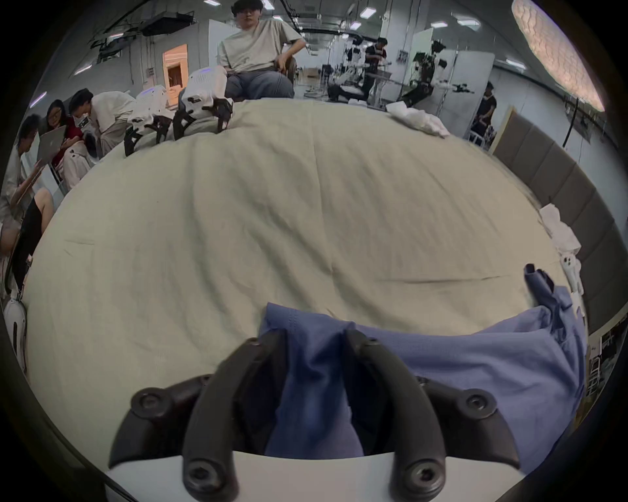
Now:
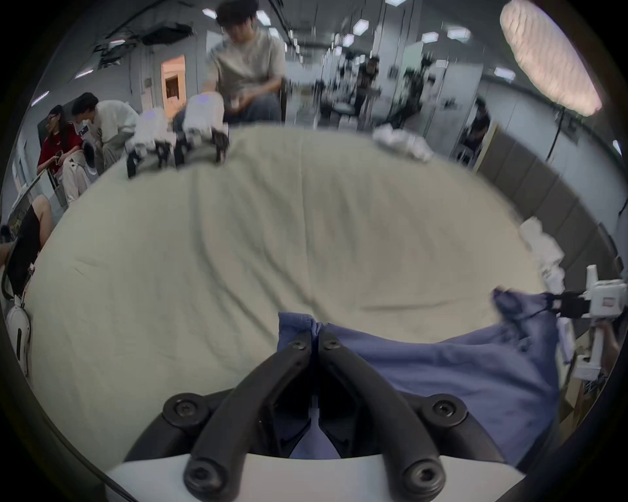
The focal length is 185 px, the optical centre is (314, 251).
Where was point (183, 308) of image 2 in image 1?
[162, 281]
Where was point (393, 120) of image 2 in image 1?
[405, 100]
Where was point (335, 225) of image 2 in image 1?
[356, 183]
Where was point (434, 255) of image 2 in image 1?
[468, 225]
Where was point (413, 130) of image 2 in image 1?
[424, 114]
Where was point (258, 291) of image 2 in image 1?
[258, 256]
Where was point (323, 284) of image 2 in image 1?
[346, 249]
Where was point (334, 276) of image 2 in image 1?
[359, 239]
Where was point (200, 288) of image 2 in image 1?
[185, 256]
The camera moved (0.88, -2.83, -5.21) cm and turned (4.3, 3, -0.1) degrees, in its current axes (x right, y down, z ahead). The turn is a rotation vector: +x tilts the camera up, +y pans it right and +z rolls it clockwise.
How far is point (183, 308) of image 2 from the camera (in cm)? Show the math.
In image 1: (162, 281)
Lens distortion: too large to triangulate
Estimated depth ≈ 16.4 cm
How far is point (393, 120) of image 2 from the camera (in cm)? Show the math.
In image 1: (405, 100)
Lens distortion: too large to triangulate
Estimated depth ≈ 196.6 cm
